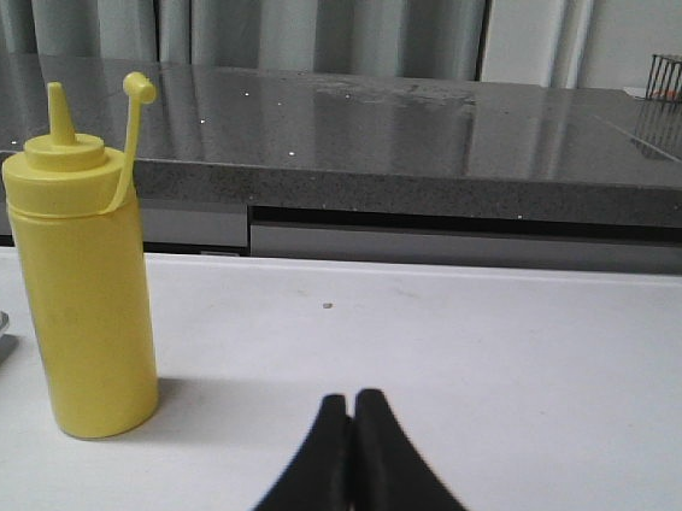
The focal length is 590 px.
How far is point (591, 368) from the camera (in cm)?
45.5
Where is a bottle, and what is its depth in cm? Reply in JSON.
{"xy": [72, 204], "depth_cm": 29.6}
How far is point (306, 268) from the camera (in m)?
0.582
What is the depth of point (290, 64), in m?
1.109
